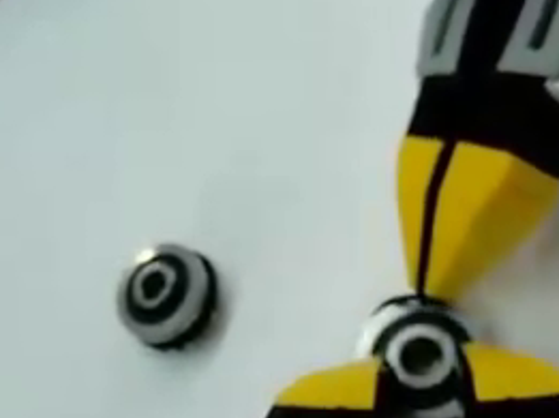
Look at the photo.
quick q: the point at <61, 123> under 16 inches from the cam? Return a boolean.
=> true
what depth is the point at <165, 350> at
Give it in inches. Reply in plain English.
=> The estimated depth of the point at <165, 350> from the camera is 7.1 inches.
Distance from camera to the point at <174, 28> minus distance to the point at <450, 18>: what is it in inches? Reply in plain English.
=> The point at <174, 28> sits deeper in the scene than the point at <450, 18>, by 8.7 inches.
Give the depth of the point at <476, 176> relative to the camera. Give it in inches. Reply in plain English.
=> In this image, the depth of the point at <476, 176> is roughly 4.3 inches.
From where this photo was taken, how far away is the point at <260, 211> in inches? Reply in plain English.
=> Along the camera's viewing axis, the point at <260, 211> is 8.1 inches out.
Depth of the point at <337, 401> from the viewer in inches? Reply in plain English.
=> Looking through the camera, the point at <337, 401> is about 3.6 inches away.
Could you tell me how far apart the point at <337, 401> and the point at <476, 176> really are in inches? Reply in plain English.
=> Taking depth into account, the point at <337, 401> and the point at <476, 176> are 2.6 inches apart.
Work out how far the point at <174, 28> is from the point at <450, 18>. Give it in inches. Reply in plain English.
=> The 3D distance between the point at <174, 28> and the point at <450, 18> comes to 10.9 inches.
